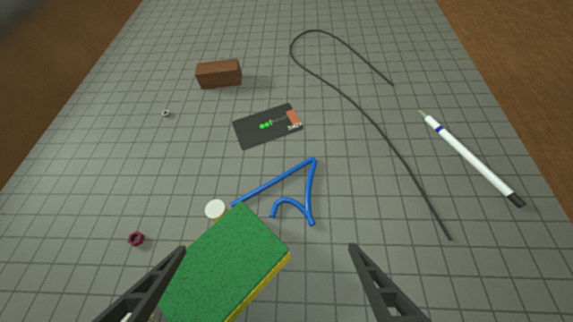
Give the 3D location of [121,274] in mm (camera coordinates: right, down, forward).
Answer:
(-160, 110, 232)

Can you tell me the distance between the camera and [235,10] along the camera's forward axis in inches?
19.67

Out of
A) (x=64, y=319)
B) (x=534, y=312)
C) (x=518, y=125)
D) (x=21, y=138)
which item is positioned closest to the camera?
(x=534, y=312)

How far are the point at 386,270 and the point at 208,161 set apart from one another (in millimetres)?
227

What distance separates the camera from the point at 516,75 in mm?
1452

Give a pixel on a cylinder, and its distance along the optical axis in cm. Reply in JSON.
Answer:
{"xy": [216, 210], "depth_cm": 23.1}

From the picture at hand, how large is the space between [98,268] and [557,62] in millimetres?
2364

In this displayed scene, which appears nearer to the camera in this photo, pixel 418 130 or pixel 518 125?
pixel 418 130

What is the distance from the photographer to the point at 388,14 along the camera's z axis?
449 mm

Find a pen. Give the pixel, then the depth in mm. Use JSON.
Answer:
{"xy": [474, 162], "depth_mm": 263}

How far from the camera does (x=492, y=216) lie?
0.237 metres

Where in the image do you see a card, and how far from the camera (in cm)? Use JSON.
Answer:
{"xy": [266, 126], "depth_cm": 32.0}

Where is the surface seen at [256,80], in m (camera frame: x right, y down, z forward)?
(-0.047, -0.127, 0.374)

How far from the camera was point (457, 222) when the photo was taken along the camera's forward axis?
0.237 meters

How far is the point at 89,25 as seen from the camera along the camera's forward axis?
23.76 inches

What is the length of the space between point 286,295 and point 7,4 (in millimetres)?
686

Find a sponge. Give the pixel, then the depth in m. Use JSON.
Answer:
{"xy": [224, 269], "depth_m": 0.195}

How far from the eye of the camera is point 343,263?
224 mm

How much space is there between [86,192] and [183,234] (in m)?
0.142

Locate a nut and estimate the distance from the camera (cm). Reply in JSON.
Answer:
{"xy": [133, 237], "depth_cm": 24.9}

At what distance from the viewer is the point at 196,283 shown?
0.191 m

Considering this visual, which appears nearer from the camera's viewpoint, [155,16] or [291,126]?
[291,126]
